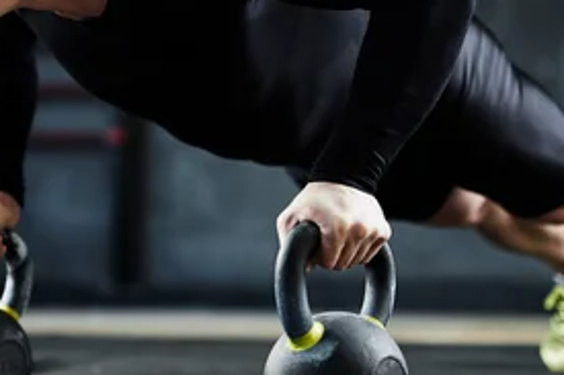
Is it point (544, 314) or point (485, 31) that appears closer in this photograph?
point (485, 31)

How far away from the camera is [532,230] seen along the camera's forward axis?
9.10 ft

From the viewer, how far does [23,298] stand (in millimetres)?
2288

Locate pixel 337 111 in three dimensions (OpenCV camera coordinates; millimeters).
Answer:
(85, -116, 2253)

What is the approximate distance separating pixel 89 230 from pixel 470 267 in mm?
1528

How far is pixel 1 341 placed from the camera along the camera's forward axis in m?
2.13

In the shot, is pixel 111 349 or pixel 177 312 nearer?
pixel 111 349

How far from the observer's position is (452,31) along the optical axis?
1837 mm

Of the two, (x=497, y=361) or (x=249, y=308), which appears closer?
(x=497, y=361)

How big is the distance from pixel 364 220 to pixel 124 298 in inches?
154

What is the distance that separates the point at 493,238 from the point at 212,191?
3128mm

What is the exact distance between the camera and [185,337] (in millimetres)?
4053

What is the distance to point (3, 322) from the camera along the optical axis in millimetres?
2158

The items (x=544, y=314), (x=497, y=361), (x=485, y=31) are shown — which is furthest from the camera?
(x=544, y=314)

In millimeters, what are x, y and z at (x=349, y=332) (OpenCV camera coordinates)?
(79, 169, 1717)

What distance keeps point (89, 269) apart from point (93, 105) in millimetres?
659

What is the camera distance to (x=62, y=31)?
84.7 inches

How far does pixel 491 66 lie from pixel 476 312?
3.15m

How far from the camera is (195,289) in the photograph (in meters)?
5.60

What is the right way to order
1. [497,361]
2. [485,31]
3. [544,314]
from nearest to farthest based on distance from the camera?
1. [485,31]
2. [497,361]
3. [544,314]

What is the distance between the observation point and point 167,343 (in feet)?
12.2

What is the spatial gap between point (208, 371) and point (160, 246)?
3.03 m

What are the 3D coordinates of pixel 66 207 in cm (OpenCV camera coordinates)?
(-87, 8, 593)
